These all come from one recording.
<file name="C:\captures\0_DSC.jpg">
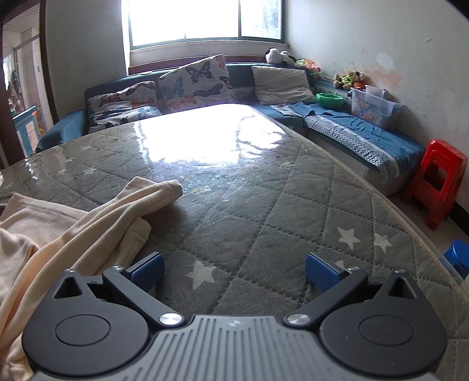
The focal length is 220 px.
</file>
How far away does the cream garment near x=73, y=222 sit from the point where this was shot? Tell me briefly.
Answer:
6.8 inches or so.
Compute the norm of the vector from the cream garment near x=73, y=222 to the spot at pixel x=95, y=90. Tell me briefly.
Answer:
75.1 inches or so.
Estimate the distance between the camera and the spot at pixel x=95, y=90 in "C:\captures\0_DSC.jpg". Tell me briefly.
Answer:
About 55.1 inches from the camera.
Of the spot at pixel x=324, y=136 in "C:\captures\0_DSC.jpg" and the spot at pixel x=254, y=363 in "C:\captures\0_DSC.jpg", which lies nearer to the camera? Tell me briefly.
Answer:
It's the spot at pixel x=254, y=363 in "C:\captures\0_DSC.jpg".
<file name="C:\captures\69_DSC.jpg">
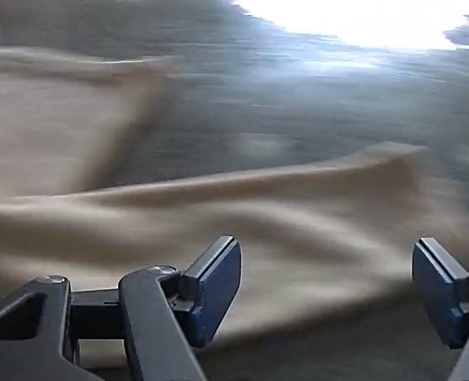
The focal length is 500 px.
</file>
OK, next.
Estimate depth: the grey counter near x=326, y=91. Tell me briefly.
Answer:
It's roughly 11.9 inches from the lens.
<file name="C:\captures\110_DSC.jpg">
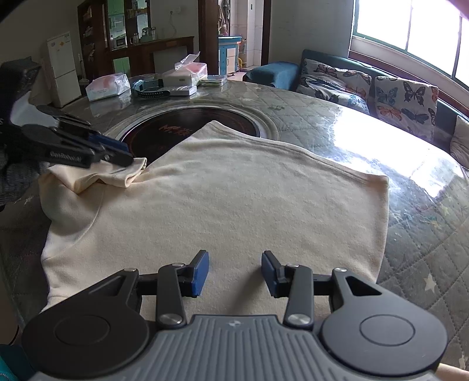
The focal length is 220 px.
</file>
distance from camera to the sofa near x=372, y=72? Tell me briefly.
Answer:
It's roughly 51.9 inches from the lens.
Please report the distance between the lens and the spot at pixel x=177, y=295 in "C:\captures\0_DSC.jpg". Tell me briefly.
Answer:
The spot at pixel x=177, y=295 in "C:\captures\0_DSC.jpg" sits about 5.1 inches away.
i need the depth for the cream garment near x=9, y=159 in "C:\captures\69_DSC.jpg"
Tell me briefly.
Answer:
It's about 10.6 inches away.
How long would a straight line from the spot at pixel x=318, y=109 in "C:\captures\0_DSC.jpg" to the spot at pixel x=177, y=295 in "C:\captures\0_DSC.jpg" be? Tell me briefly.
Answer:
Roughly 73.0 inches in a straight line.
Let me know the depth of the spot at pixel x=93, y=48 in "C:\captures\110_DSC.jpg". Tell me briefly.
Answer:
Roughly 114.5 inches from the viewpoint.
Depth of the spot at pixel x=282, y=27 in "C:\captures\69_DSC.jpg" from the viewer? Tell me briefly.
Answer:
Close to 14.5 inches.
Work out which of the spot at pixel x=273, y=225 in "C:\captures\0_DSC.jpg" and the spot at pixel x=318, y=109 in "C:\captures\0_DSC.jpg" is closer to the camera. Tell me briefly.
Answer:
The spot at pixel x=273, y=225 in "C:\captures\0_DSC.jpg".
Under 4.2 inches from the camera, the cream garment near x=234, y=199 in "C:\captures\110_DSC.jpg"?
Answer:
No.
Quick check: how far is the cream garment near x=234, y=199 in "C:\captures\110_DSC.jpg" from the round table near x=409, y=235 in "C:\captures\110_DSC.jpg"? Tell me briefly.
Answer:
Close to 8.1 inches.
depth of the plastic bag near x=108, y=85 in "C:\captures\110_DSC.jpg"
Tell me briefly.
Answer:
19.4 inches or so.
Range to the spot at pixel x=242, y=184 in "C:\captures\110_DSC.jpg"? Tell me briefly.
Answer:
The depth is 9.0 inches.
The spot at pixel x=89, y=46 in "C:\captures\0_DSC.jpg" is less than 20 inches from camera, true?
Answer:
No.
